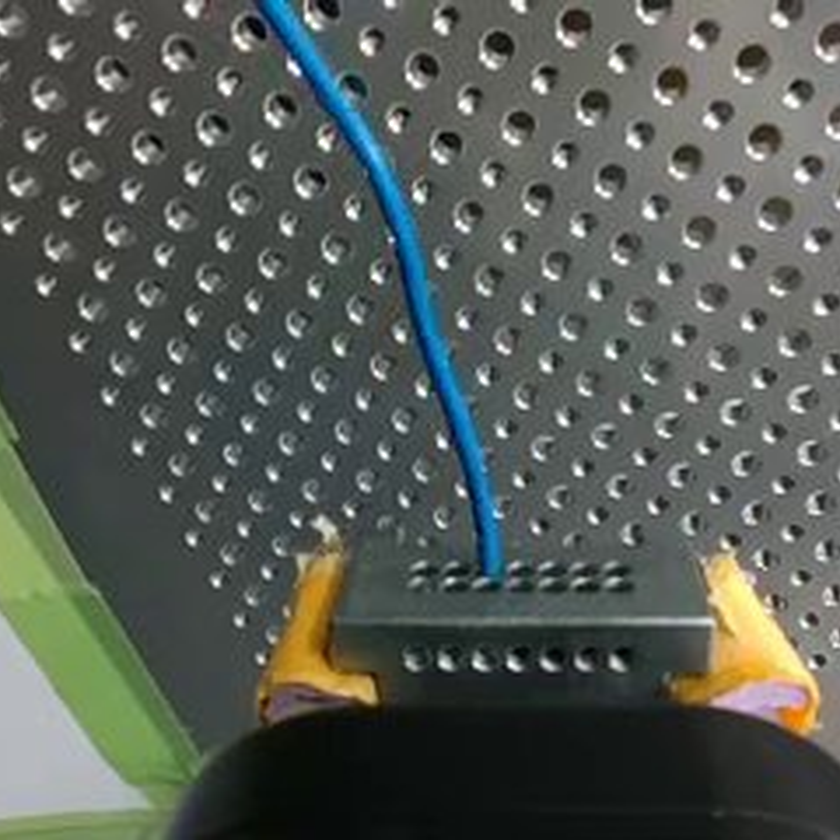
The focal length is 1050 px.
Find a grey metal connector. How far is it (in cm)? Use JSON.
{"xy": [526, 649], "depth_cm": 11.3}
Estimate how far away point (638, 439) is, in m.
0.330
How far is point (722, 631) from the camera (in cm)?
11.8
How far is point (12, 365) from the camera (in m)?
0.335
